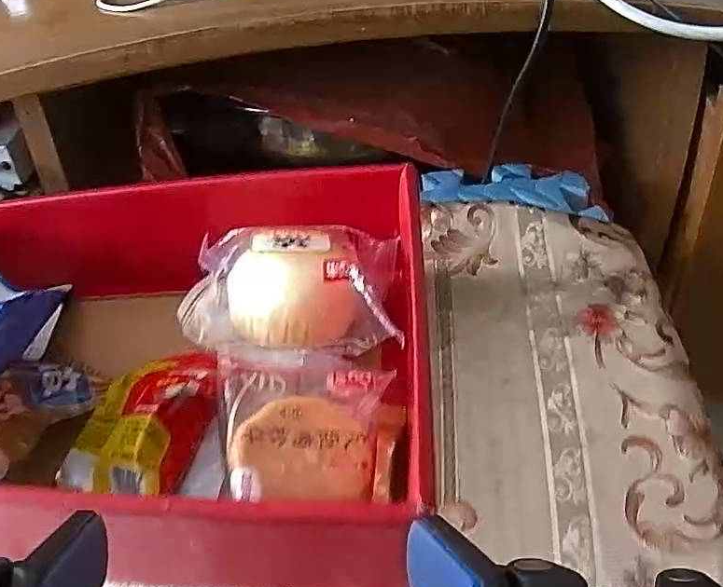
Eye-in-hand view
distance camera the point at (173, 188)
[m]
0.338

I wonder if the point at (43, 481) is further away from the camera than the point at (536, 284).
no

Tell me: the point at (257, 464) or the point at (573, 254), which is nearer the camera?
point at (257, 464)

